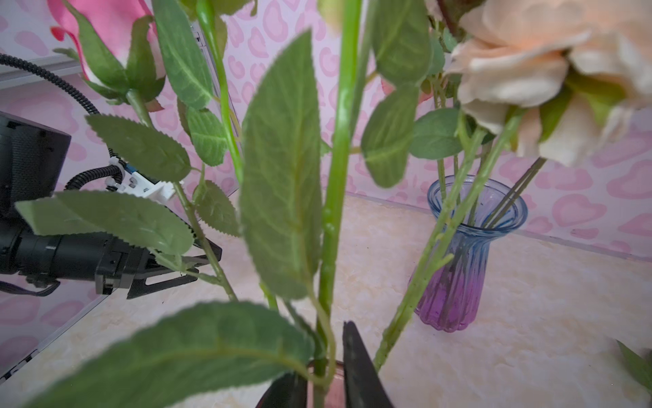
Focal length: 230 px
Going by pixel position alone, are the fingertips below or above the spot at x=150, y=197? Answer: Below
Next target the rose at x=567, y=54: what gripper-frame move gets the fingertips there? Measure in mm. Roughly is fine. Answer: Right: 83 mm; up: 95 mm; forward: 27 mm
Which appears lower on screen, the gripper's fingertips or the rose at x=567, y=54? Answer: The gripper's fingertips
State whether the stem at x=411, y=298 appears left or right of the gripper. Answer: Right
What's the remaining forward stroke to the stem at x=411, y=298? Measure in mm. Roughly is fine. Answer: 33 mm
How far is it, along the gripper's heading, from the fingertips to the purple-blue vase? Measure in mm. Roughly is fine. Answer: 167 mm
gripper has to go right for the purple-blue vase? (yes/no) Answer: Yes
